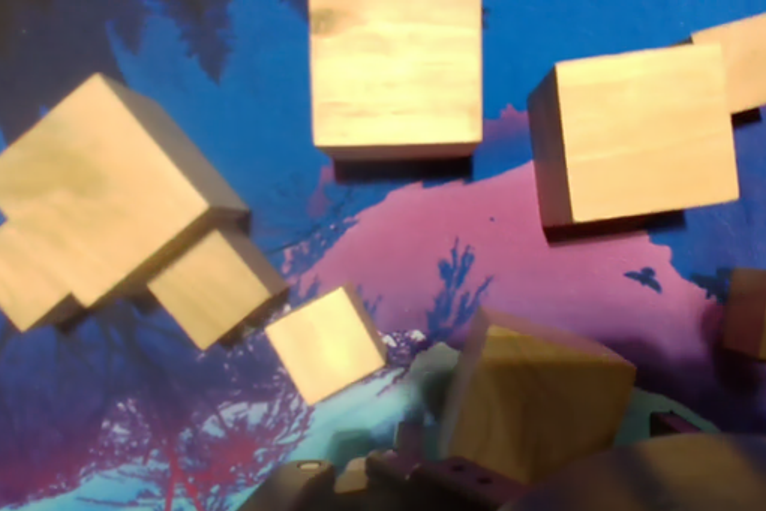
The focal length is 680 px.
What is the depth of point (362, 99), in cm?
20.0
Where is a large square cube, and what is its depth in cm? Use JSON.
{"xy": [396, 47], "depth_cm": 19.9}
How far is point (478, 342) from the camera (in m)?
0.216
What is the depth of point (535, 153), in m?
0.244
